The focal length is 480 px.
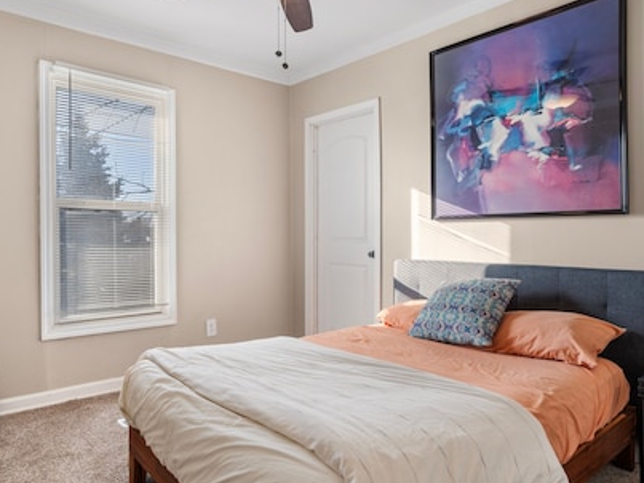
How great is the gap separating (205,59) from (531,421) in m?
3.43

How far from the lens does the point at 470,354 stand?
93.9 inches

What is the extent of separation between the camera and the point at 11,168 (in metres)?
2.92

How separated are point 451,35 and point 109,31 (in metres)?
2.37

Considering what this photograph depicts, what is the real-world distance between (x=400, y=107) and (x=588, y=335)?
6.57 ft

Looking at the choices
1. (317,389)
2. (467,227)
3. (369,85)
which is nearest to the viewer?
(317,389)

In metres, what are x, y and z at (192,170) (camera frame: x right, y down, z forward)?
(-1.05, -0.57, 3.80)

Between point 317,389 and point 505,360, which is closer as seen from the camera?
point 317,389

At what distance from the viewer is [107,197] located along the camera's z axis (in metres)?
3.36

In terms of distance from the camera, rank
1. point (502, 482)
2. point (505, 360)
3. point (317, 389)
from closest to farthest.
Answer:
point (502, 482), point (317, 389), point (505, 360)

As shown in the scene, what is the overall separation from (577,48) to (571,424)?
196cm

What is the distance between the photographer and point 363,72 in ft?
12.6

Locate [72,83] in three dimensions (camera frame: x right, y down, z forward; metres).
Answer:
(-1.71, -1.08, 3.18)

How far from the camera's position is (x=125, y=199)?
345 cm

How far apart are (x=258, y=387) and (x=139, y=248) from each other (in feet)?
7.24

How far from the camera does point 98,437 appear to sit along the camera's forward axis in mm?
2606

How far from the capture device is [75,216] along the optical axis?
3.21 meters

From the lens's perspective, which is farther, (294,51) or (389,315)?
(294,51)

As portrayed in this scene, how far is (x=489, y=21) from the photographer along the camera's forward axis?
311 cm

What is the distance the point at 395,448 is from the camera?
1283 mm

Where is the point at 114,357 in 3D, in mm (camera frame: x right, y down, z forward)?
(-1508, 839, 3379)

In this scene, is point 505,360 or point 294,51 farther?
point 294,51

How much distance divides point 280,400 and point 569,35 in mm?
2487
